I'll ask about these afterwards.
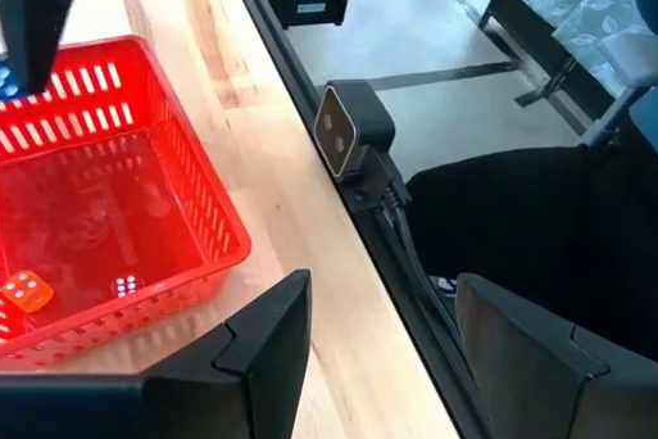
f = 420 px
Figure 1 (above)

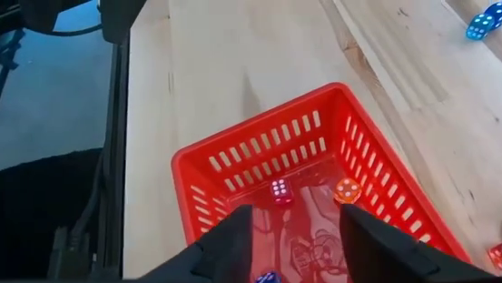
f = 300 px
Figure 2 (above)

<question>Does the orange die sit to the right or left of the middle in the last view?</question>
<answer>right</answer>
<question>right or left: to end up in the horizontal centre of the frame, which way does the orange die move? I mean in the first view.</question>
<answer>right</answer>
